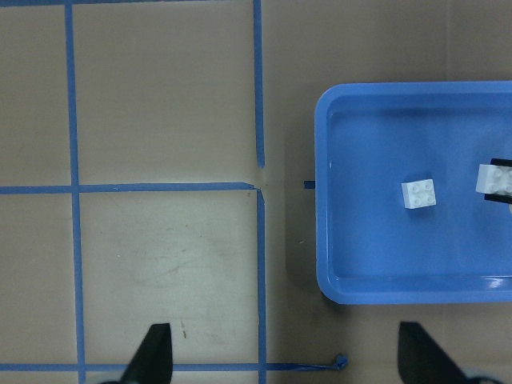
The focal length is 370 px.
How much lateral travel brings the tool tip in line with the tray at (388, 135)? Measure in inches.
5.9 in right, more or less.

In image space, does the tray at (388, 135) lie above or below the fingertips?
In the picture, the tray at (388, 135) is above the fingertips.

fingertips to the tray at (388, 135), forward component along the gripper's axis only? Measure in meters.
I'd say 0.326 m.

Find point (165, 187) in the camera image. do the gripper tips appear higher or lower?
The gripper tips are lower in the camera image.

